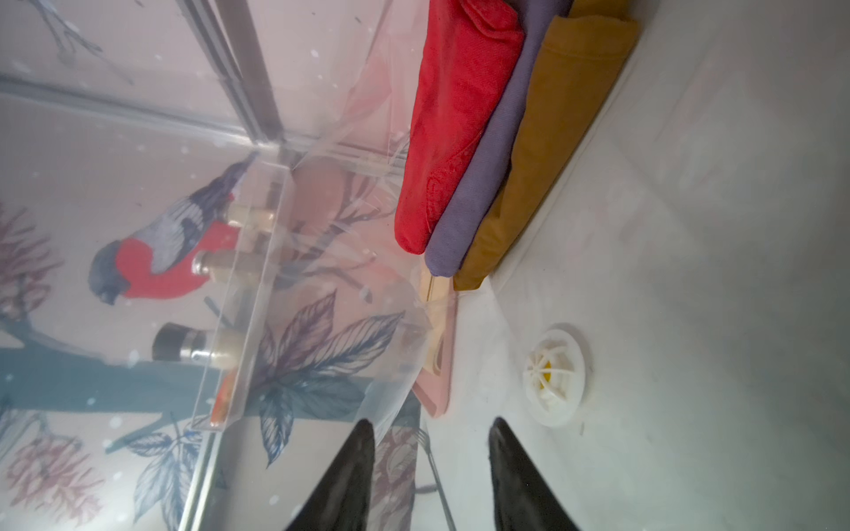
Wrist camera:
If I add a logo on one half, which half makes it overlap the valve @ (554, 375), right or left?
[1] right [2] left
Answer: [1] right
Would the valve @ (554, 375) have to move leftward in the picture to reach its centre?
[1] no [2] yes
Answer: [2] yes
